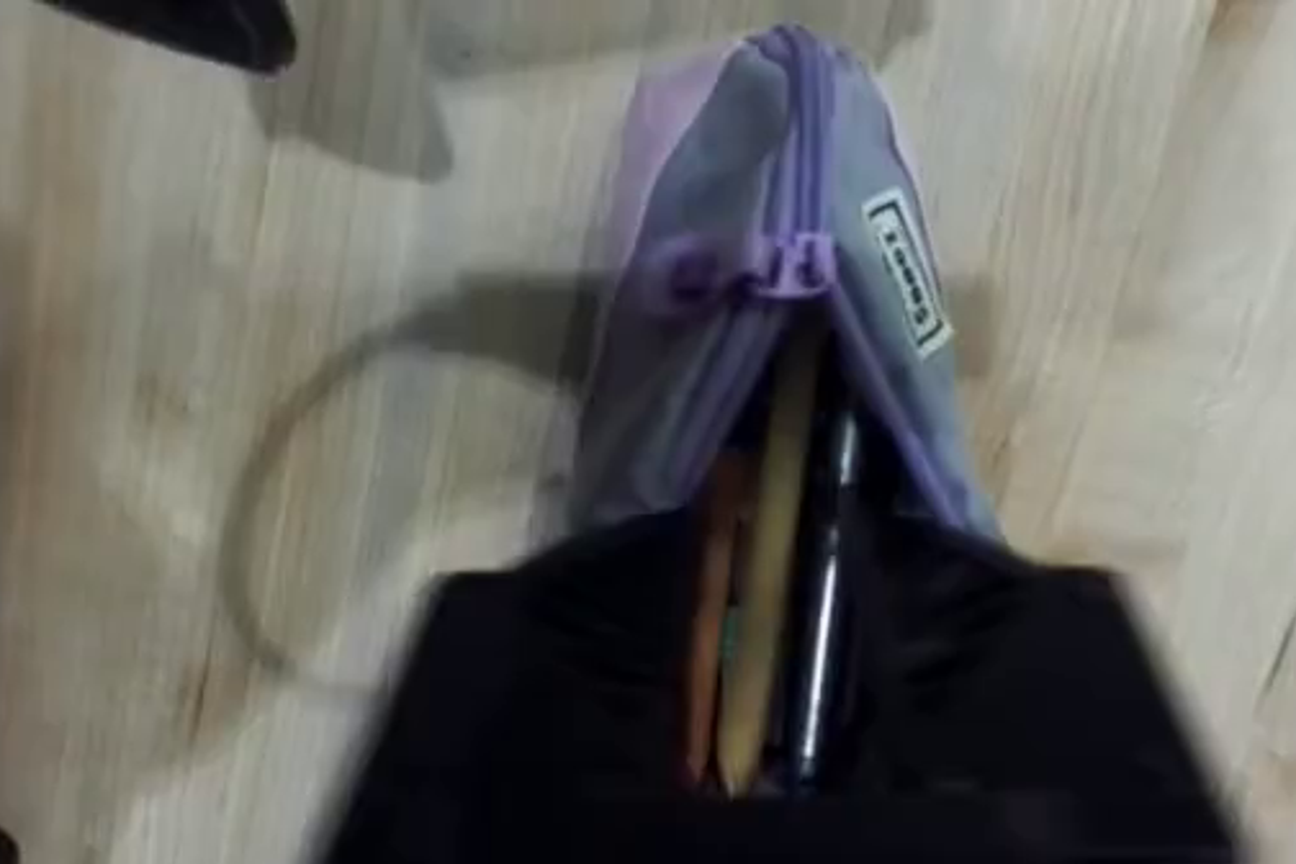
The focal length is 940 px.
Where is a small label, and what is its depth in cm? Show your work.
Location: (888, 209)
Edge pixels: (880, 193), (939, 347)
Size in pixels = √((939 − 880)² + (347 − 193)²) = 165 px
Real size ≈ 4.1 cm
Distance = focal length × real size ÷ size in pixels = 940 × 4.1 ÷ 165 = 23.4 cm
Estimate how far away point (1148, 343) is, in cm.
29.0
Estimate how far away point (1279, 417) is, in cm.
29.9
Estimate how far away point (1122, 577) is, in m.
0.305
